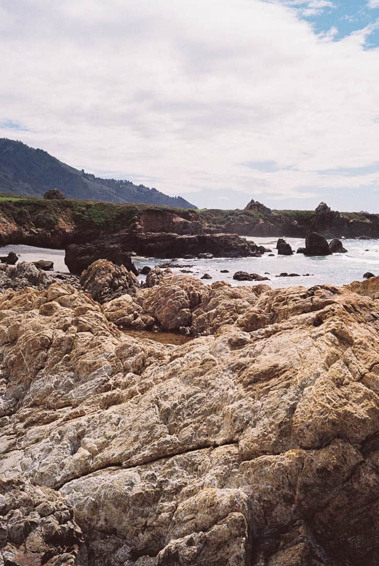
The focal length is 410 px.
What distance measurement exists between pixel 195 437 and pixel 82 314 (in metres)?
6.18

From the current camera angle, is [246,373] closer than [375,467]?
No

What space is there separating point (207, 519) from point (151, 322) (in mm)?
13789

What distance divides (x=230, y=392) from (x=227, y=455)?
1.33m

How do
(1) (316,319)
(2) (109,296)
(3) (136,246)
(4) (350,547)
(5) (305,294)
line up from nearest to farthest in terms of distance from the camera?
(4) (350,547) < (1) (316,319) < (5) (305,294) < (2) (109,296) < (3) (136,246)

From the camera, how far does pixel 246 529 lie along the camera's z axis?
6.06m

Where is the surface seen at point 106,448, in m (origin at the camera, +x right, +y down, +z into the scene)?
(-1.59, 3.17, 7.92)

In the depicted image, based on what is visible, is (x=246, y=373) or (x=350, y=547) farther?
(x=246, y=373)

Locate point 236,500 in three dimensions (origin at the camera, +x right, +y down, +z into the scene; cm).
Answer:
(71, 330, 629)

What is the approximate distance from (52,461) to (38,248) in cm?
7074

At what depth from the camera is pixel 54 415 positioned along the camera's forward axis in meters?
9.37

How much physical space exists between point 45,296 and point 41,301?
1.00 feet

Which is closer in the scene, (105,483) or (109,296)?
(105,483)

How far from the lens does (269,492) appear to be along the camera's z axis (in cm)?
642

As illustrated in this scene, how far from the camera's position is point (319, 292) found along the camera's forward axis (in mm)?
10836

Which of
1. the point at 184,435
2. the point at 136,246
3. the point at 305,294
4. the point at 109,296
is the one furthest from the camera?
the point at 136,246

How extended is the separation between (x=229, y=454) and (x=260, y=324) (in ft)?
13.9

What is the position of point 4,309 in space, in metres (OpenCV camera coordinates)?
(-6.21, 0.91, 13.94)

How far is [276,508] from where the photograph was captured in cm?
635

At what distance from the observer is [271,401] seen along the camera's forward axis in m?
7.39

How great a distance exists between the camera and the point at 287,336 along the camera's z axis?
910 cm

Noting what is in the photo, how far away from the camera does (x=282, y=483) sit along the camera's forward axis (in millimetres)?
6402

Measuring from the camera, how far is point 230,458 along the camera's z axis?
696 centimetres
